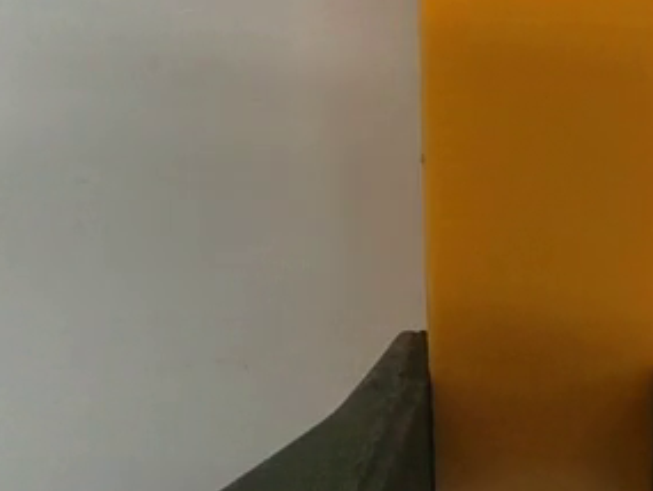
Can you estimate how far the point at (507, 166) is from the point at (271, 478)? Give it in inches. 1.7 inches
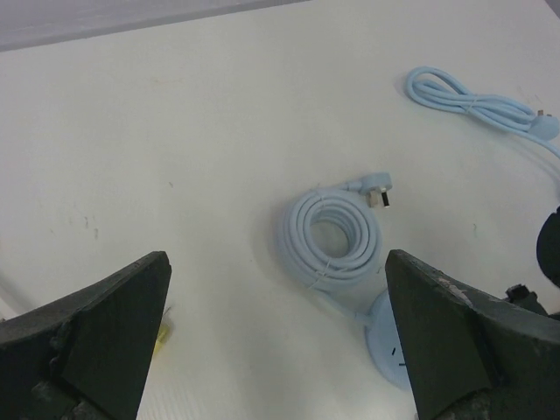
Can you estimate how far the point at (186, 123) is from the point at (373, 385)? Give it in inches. 13.6 inches
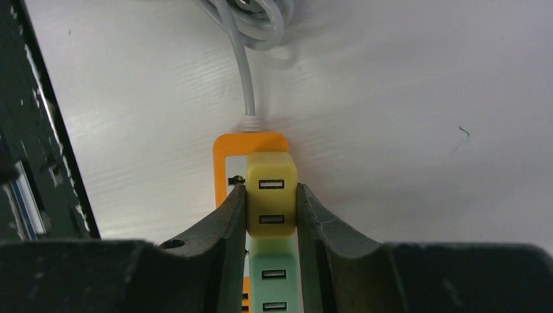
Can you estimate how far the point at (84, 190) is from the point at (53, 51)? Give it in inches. 4.8 inches
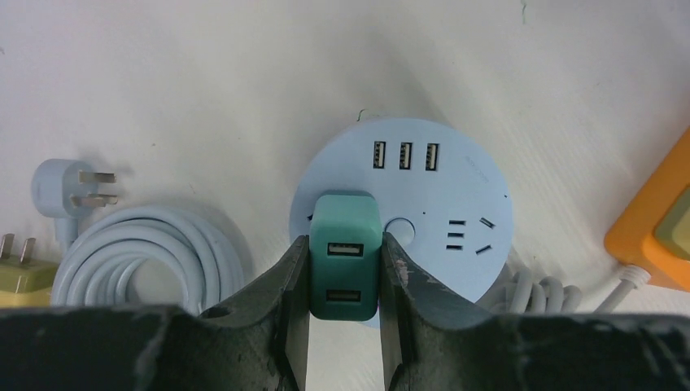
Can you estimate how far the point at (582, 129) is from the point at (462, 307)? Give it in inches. 8.9 inches
